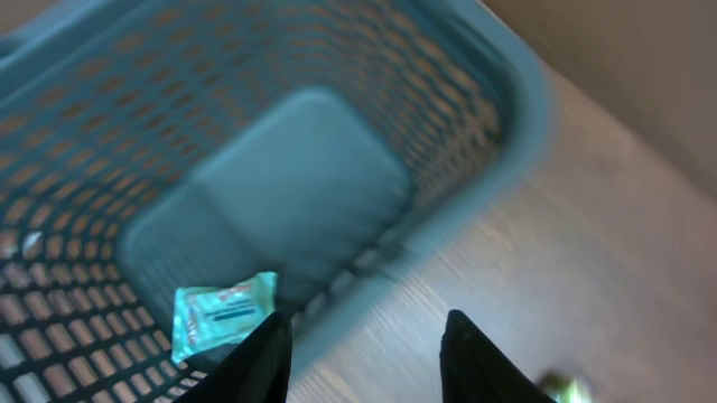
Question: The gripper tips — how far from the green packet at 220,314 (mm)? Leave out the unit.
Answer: 366

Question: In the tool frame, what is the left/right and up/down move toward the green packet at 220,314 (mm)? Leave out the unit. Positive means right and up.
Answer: -159, -223

